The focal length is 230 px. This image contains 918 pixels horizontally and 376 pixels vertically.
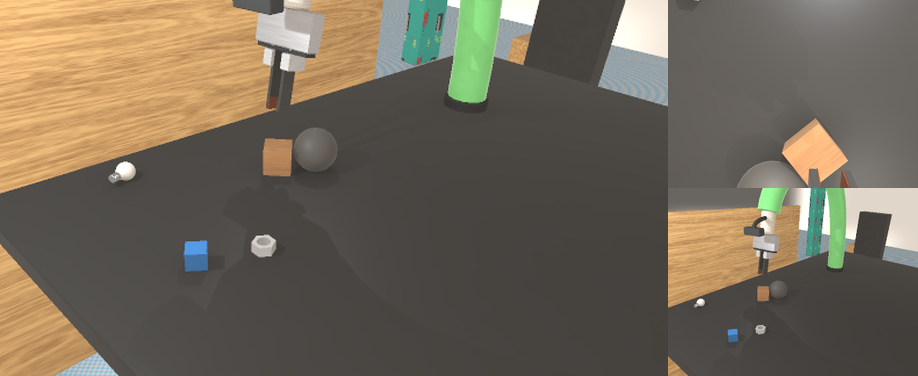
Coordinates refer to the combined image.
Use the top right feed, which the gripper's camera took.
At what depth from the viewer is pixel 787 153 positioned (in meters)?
0.207

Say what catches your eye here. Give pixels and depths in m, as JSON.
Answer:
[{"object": "cube", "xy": [813, 152], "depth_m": 0.207}]

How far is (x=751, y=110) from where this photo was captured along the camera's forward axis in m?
0.250

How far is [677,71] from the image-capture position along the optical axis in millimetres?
252

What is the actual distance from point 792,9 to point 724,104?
12.3 cm

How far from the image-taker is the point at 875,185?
247 millimetres

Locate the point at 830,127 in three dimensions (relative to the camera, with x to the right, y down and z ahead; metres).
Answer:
(0.040, 0.036, 0.247)

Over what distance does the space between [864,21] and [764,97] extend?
0.431ft

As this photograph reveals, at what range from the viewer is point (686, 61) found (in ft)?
0.824

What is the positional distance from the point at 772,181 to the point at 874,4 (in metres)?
0.201

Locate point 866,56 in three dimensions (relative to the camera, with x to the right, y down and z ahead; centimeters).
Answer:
(7.6, -4.0, 24.5)

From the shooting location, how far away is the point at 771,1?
0.247 meters

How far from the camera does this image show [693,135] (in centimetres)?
25.2

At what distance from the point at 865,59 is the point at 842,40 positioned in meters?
0.030

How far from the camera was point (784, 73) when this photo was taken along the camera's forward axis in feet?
0.813
